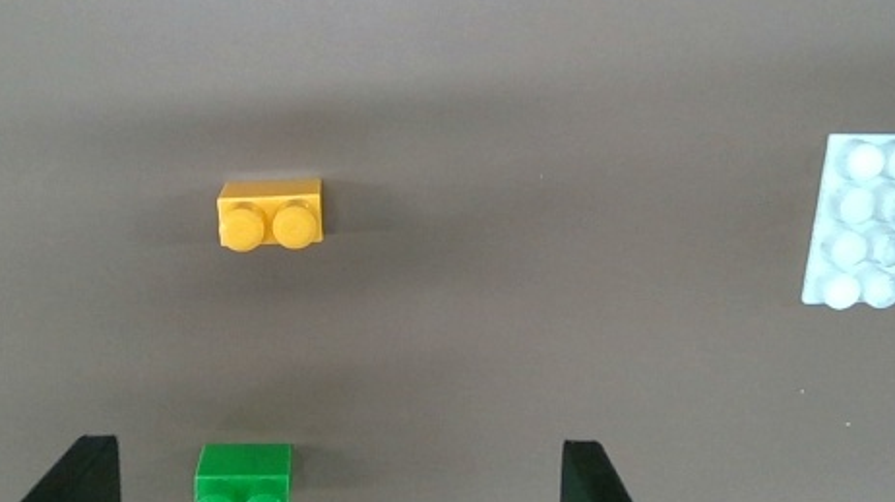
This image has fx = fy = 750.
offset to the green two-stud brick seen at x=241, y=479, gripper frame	left: 9.1 cm, down: 17.3 cm, forward: 32.5 cm
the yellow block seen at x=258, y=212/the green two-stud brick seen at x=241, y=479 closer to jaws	the yellow block
